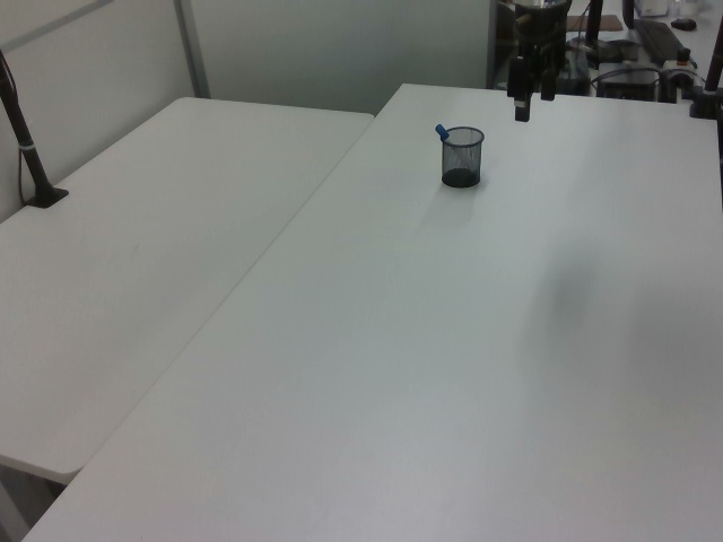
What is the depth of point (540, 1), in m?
0.96
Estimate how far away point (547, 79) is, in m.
1.10
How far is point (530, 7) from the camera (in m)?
0.98
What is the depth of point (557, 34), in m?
0.99
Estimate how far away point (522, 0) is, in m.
0.97
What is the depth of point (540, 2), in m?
0.96
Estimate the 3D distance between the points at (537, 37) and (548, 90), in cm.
13.5
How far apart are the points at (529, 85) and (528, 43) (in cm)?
6.0
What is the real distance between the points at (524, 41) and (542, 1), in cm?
6.3
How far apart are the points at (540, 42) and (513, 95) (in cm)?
8.2
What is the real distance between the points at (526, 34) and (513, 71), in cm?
5.5
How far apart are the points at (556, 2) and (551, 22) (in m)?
0.03
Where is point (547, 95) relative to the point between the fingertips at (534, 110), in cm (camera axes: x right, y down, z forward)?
2.6, -2.9, 2.2
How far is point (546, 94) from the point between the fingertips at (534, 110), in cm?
4.5
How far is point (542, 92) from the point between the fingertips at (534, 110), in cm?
4.6
